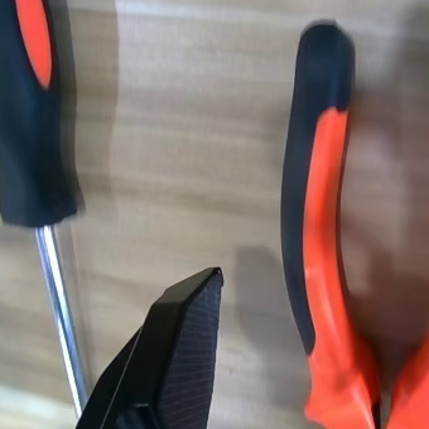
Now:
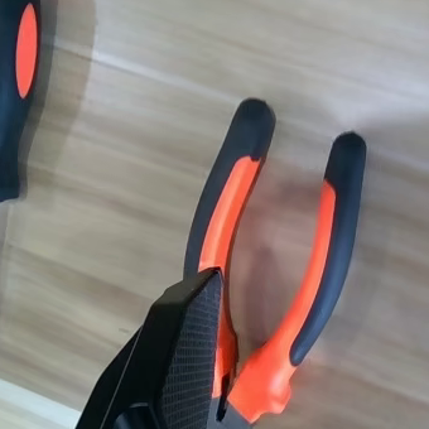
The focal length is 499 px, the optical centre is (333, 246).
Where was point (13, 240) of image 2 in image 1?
[85, 264]
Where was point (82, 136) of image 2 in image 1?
[130, 121]
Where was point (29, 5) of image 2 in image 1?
out of view
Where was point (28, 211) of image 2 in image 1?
[92, 227]
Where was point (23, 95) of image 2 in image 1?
[45, 85]
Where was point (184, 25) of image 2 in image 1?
out of view
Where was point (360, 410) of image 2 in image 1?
out of view
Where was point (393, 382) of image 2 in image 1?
out of view
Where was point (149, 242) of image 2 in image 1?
[241, 240]
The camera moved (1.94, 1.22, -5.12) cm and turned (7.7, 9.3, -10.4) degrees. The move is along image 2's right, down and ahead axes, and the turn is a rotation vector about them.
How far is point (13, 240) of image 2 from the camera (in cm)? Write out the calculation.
In image 1: (85, 264)
Lens distortion: small
Without the rotation = (85, 264) rotated by (-7.7, -9.3, 10.4) degrees = (-34, 279)
Disparity in x = -34 − 13 = -47 px
Pixels from centre = -34 − 333 = -367 px
Depth = (focal length × move right − pixels from centre × move ahead) ÷ disparity = (499 × 1.94 − (-367) × (-5.12)) ÷ (-47) = (968.06 − 1879.04) ÷ (-47) = -910.98 ÷ (-47) = 19.4 cm
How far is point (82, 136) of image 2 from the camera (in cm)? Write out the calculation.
In image 1: (130, 121)
Lens distortion: small
Without the rotation = (130, 121) rotated by (-7.7, -9.3, 10.4) degrees = (59, 140)
Disparity in x = 59 − 82 = -23 px
Pixels from centre = 59 − 333 = -274 px
Depth = (focal length × move right − pixels from centre × move ahead) ÷ disparity = (499 × 1.94 − (-274) × (-5.12)) ÷ (-23) = (968.06 − 1402.88) ÷ (-23) = -434.82 ÷ (-23) = 18.9 cm
